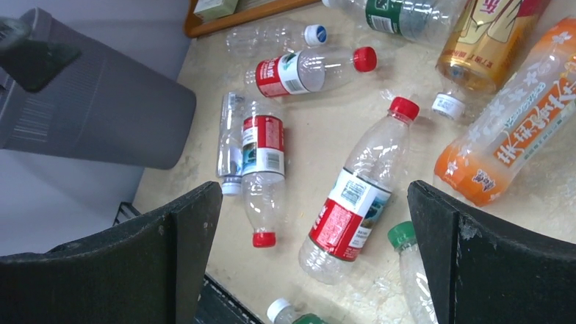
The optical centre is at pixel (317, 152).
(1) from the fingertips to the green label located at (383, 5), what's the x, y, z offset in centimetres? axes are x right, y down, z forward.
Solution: (8.2, -19.4, 23.3)
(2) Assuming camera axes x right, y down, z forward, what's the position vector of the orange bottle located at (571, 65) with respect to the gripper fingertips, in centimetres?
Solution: (20.5, -8.5, 10.0)
